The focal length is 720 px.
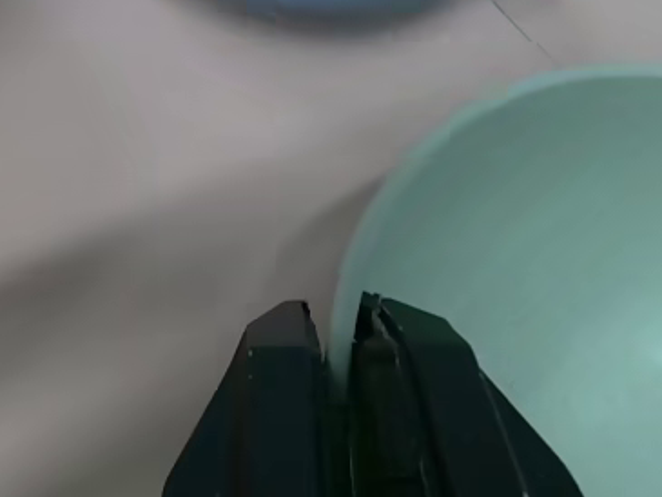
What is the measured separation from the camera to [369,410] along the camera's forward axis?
0.073m

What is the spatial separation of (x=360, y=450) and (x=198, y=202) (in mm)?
87

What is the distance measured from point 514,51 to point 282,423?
0.175 metres

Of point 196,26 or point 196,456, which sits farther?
point 196,26

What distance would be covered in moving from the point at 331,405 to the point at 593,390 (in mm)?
78

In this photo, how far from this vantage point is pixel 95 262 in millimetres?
134

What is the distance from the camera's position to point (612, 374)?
0.460 ft

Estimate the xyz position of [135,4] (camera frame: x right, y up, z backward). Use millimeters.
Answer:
(-47, 59, -167)

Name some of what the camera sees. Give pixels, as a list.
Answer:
- green bowl (604, 282)

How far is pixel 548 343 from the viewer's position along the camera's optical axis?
13.8 cm

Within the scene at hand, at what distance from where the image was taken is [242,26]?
6.93 inches

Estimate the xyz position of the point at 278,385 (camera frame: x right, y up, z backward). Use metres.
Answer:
(-0.005, -0.014, -0.072)

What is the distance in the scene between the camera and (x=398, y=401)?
0.238 feet

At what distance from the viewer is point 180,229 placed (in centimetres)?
14.4

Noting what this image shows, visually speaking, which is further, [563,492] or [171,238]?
[171,238]

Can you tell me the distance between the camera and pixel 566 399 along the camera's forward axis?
0.453 feet

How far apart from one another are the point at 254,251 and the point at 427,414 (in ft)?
0.274
